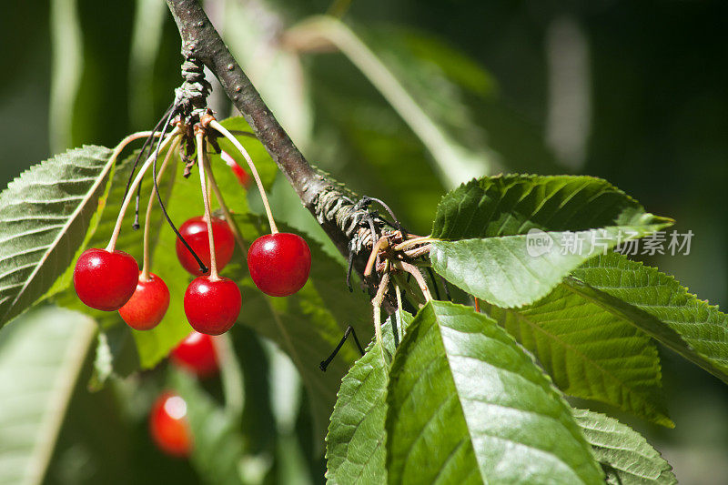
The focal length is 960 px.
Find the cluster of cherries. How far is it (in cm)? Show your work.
Position in the image: (207, 287)
Endpoints: (76, 293), (309, 253)
Apparent span = sqrt((309 - 76)^2 + (293 - 253)^2) = 236 px
Physical span: about 7.8 cm
Depth = focal length * physical span / apparent span = 960 * 7.8 / 236 = 31.7 cm
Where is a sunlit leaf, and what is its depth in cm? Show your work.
Position in the image: (476, 409)
Endpoints: (396, 354), (601, 481)
Apparent span = sqrt((601 - 396)^2 + (481 - 354)^2) = 241 px
Physical span: about 6.8 cm
Depth = focal length * physical span / apparent span = 960 * 6.8 / 241 = 27.1 cm
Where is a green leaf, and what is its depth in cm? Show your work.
Position in the image: (525, 236)
Endpoints: (430, 252), (669, 219)
Apparent span = sqrt((669 - 430)^2 + (252 - 219)^2) = 241 px
Physical span: about 7.1 cm
Depth = focal length * physical span / apparent span = 960 * 7.1 / 241 = 28.3 cm
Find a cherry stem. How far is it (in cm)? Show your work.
Position in the image: (206, 202)
Endpoints: (198, 131), (215, 280)
Apparent span = sqrt((215 - 198)^2 + (280 - 131)^2) = 150 px
Physical span: about 5.0 cm
Depth = focal length * physical span / apparent span = 960 * 5.0 / 150 = 32.0 cm
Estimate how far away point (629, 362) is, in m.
0.345
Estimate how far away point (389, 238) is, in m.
0.300
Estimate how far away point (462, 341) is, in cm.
27.7
